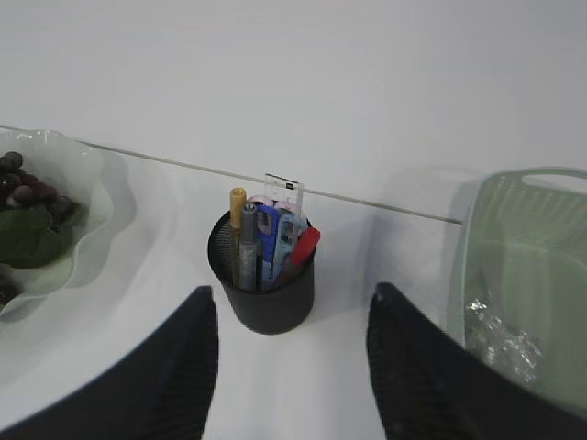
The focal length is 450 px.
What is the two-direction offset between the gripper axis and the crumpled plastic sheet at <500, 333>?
right by 16.6 cm; down by 16.6 cm
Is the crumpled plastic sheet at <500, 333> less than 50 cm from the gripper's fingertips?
yes
